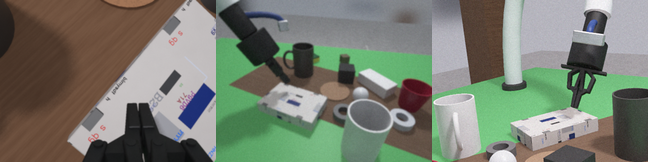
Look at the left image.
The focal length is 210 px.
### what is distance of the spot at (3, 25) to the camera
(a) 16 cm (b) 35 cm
a

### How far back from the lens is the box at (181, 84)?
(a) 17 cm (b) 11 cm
a

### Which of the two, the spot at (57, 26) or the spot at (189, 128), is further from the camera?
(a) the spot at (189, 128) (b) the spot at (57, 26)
b

